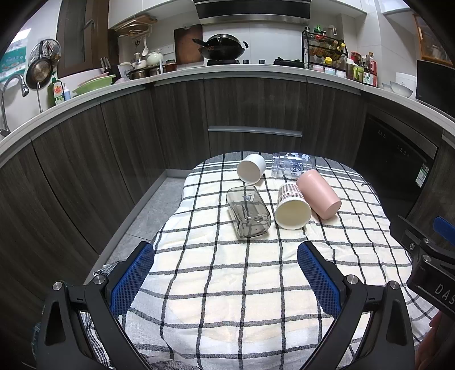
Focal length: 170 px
Between the checked cloth and the plaid paper cup at (291,206), the one closer to the camera is the checked cloth.
The estimated distance from the plaid paper cup at (291,206) to the pink cup at (318,193) is 87 mm.
The segment joining the white cup at (251,171) and the checked cloth at (227,285) has a length of 290 mm.
The real-world width of the white cup at (251,171) is close to 67 mm.
